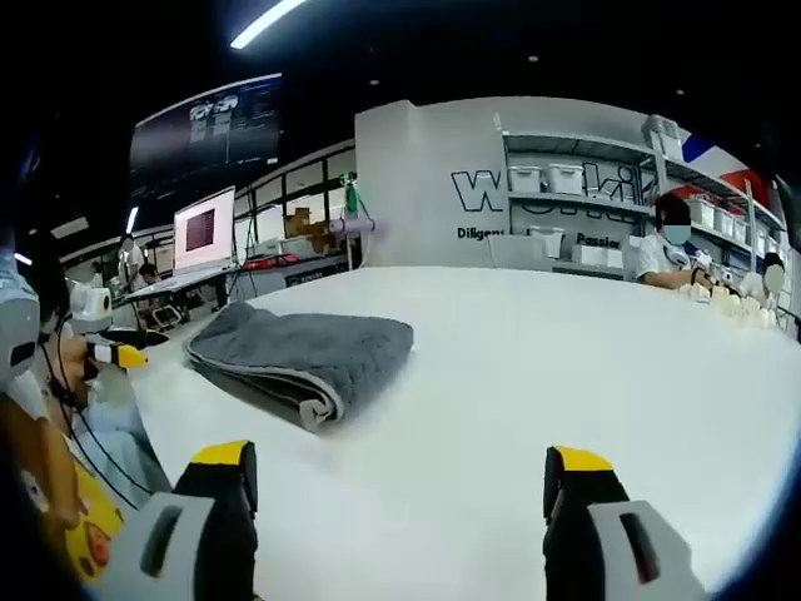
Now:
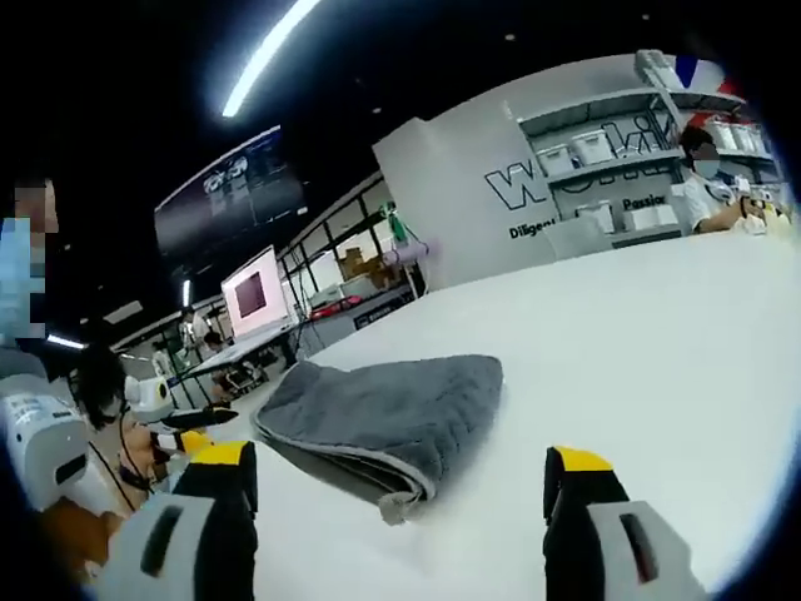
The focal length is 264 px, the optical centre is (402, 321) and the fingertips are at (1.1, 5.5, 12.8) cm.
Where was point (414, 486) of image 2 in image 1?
[328, 402]
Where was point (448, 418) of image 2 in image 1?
[362, 359]
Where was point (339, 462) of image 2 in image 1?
[264, 388]
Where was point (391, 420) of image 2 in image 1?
[314, 353]
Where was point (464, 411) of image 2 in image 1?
[375, 356]
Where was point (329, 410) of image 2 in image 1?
[259, 343]
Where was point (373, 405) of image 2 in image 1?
[299, 342]
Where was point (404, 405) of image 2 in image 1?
[327, 345]
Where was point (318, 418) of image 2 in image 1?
[250, 348]
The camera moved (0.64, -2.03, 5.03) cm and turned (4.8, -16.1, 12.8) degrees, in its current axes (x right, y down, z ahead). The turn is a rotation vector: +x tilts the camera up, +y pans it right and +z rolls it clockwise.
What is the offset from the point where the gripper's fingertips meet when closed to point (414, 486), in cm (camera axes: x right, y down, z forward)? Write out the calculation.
Same point in image 1: (328, 402)
Lens distortion: too large to triangulate
Estimated depth ≈ 14.6 cm
Right of the camera ≈ 0.8 cm
Down from the camera ≈ 10.6 cm
Offset = (right, down, depth) - fingertips = (0.8, 10.6, 14.6) - (1.1, 5.5, 12.8) = (-0.3, 5.1, 1.8) cm
If I closed now, would that point be between the fingertips? no
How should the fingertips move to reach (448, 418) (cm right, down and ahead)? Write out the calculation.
Same point in image 1: (362, 359)
Lens distortion: too large to triangulate
Estimated depth ≈ 19.3 cm
Right of the camera ≈ 3.6 cm
Down from the camera ≈ 7.5 cm
Offset = (right, down, depth) - fingertips = (3.6, 7.5, 19.3) - (1.1, 5.5, 12.8) = (2.5, 2.0, 6.5) cm
If I closed now, would that point be between the fingertips? no
